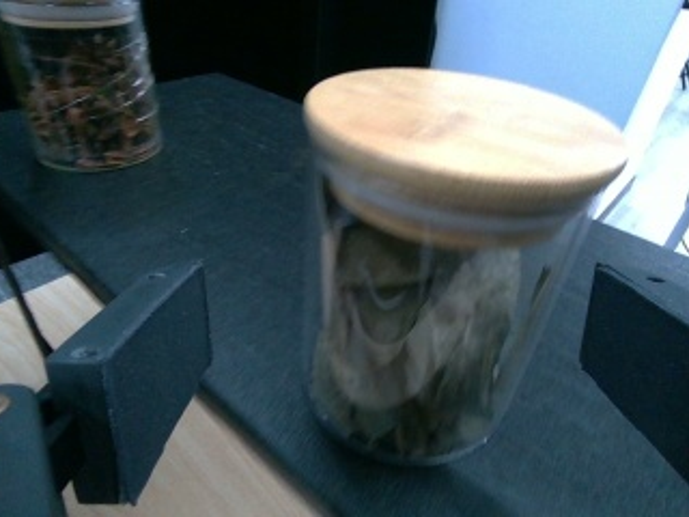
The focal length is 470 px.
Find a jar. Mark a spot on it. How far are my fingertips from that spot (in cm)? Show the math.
Where the fingertips would meet: pixel (391, 285), depth ~ 11.2 cm
Jar: pixel (468, 162), depth ~ 7.9 cm
Forward = object depth - fingertip depth = 7.9 - 11.2 = -3.3 cm
Right of the fingertips ~ 1.0 cm
Down from the fingertips ~ -2.3 cm
Distance = sqrt(forward**2 + right**2 + down**2) = sqrt((-3.3)**2 + 1.0**2 + (-2.3)**2) = 4.1 cm
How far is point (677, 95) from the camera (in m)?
3.386
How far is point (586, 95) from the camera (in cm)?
147.8
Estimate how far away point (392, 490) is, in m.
0.118
